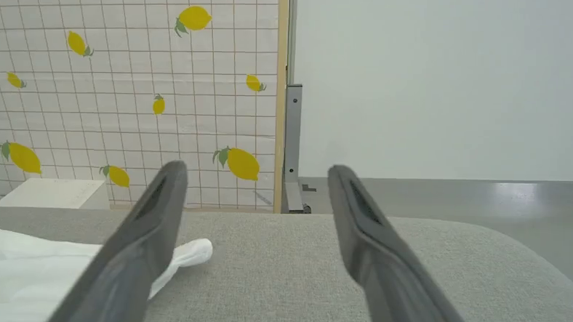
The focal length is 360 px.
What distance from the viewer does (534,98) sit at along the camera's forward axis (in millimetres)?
1109

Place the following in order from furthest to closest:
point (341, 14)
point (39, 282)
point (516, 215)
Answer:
point (516, 215) → point (341, 14) → point (39, 282)

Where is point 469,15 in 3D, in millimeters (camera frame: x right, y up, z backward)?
(490, 393, -998)

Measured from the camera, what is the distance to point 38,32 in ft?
2.527

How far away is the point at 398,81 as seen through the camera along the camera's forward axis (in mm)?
1066

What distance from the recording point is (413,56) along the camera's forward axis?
1.038 m

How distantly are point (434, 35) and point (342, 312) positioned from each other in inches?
36.42

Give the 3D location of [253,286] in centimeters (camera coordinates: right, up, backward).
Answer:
(-3.0, -11.0, -32.3)

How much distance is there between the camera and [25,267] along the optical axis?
284 millimetres

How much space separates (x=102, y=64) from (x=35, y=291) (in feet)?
2.241

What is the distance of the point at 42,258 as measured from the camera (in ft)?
0.986

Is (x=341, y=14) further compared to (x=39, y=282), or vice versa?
(x=341, y=14)

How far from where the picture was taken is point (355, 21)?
98.7 cm

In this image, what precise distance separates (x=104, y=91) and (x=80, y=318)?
0.900 meters

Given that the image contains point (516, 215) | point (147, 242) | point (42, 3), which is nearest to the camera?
point (147, 242)

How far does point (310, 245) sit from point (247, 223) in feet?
0.262

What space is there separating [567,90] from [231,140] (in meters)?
0.982

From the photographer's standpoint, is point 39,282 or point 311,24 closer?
point 39,282

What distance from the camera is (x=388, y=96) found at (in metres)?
1.084

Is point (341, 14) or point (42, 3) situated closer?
point (42, 3)

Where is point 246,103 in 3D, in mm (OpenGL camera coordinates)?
(-100, 142, -869)

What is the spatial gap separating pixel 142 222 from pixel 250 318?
0.745ft

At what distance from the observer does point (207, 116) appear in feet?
2.882
